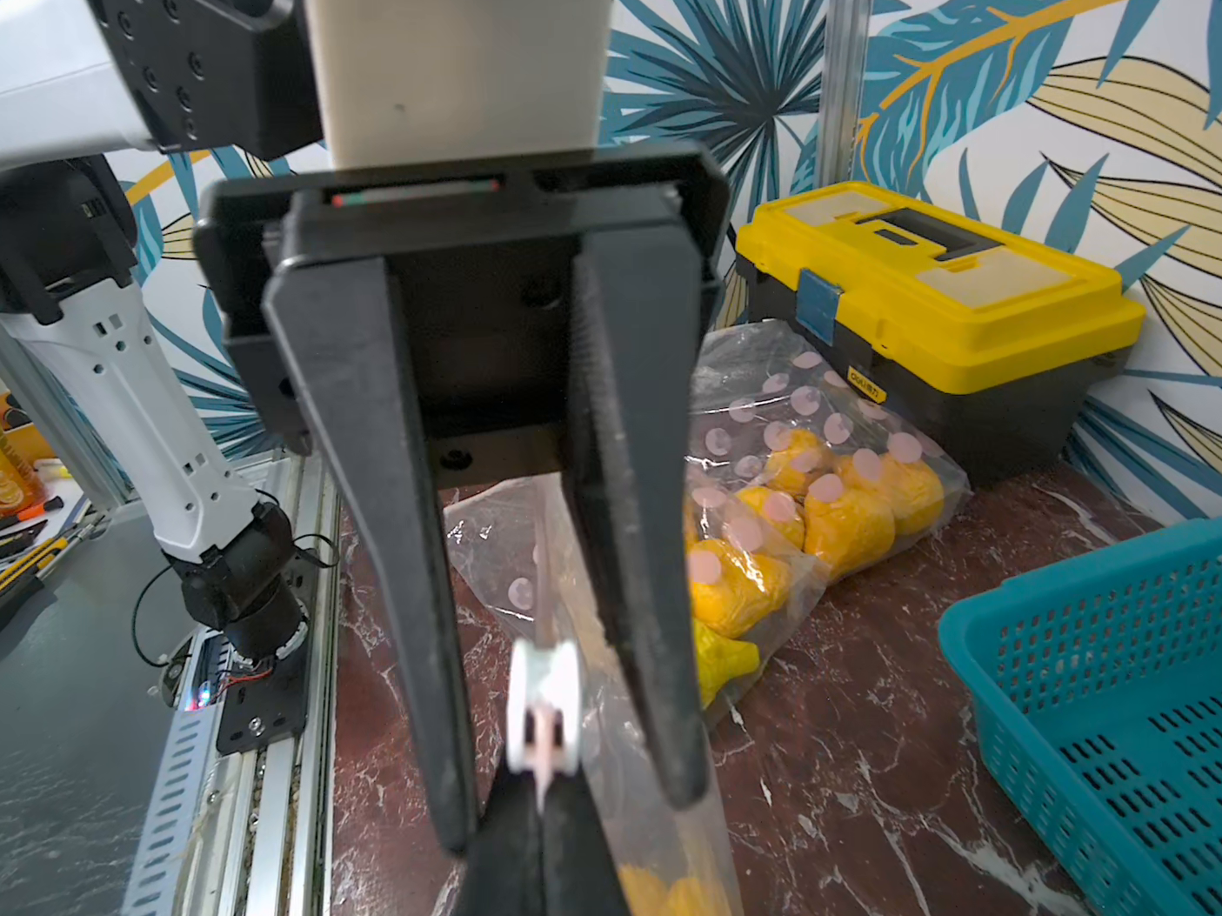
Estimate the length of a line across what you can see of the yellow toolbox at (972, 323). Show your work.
Actual size ≈ 34.3 cm
Edges: (798, 195), (1081, 403)
Apparent size = √((1081 − 798)² + (403 − 195)²) = 351 px
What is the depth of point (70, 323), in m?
0.345
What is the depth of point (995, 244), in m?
0.536
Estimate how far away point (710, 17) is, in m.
0.668
